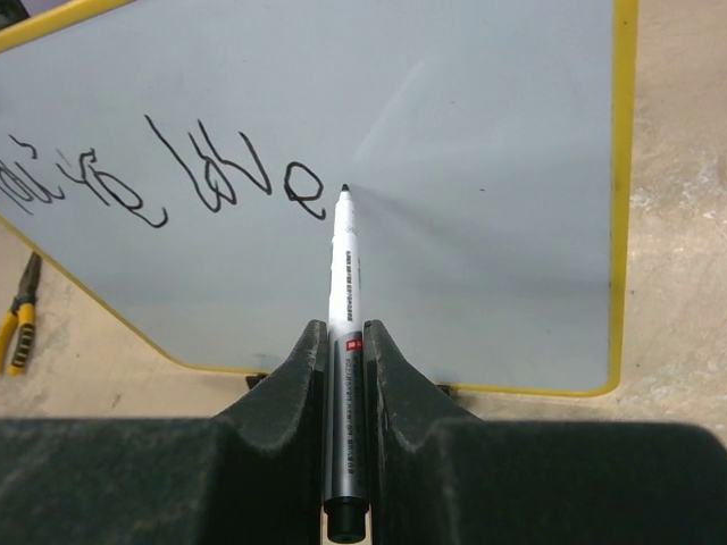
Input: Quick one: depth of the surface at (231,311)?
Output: 32.3 cm.
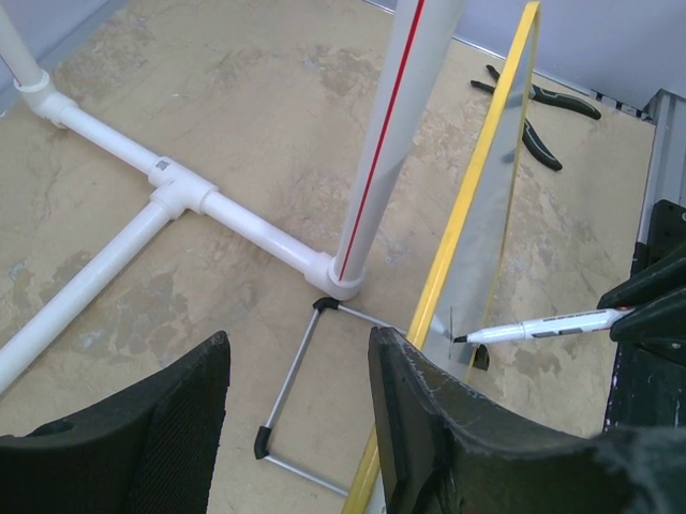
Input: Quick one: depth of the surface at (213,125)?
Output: 52.4 cm.
